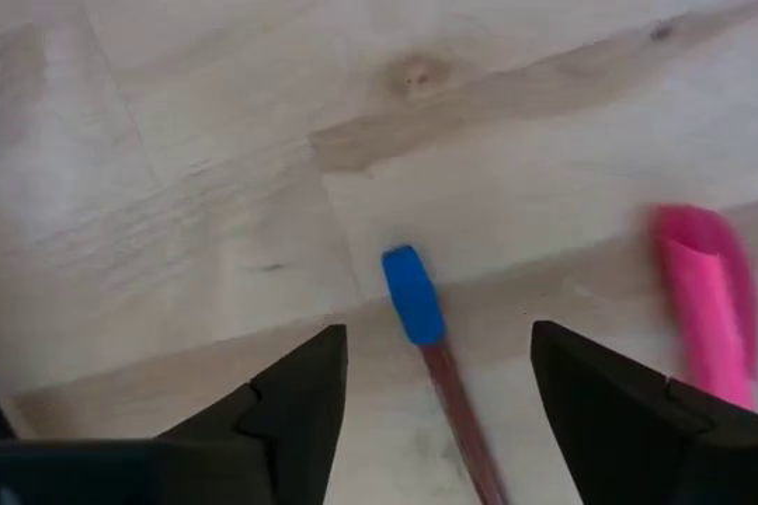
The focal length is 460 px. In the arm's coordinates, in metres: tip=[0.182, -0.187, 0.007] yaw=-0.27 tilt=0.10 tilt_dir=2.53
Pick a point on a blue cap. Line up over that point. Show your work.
Blue cap: at (413, 293)
Where the gripper would land: (438, 292)
Gap right in the image ≈ -0.007 m
Gap up in the image ≈ -0.001 m
Image right, in the arm's axes = (cos(yaw), sin(yaw)) = (cos(-0.27), sin(-0.27)) = (0.964, -0.267)
Image up, in the arm's axes = (-sin(yaw), cos(yaw)) = (0.267, 0.964)
Move = gap right · image right + gap up · image up = -0.007 · (0.964, -0.267) + (-0.001) · (0.267, 0.964) = (-0.007, 0.001) m
Goal = tip + move = (0.182, -0.187) + (-0.007, 0.001) = (0.175, -0.186) m
Distance to move = √((-0.007)² + 0.001²) = 0.007 m
Lined up already (within 0.02 m)? 0.007 < 0.02, so yes
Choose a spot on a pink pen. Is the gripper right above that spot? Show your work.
Pink pen: at (708, 293)
Where the gripper would land: (438, 292)
Gap right in the image ≈ 0.074 m
Gap up in the image ≈ 0.004 m
Image right, in the arm's axes = (cos(yaw), sin(yaw)) = (cos(-0.27), sin(-0.27)) = (0.964, -0.267)
Image up, in the arm's axes = (-sin(yaw), cos(yaw)) = (0.267, 0.964)
Move = gap right · image right + gap up · image up = 0.074 · (0.964, -0.267) + 0.004 · (0.267, 0.964) = (0.072, -0.016) m
Goal = tip + move = (0.182, -0.187) + (0.072, -0.016) = (0.254, -0.203) m
Distance to move = √(0.072² + (-0.016)²) = 0.074 m
Lined up (within 0.02 m)? 0.074 ≥ 0.02, so no
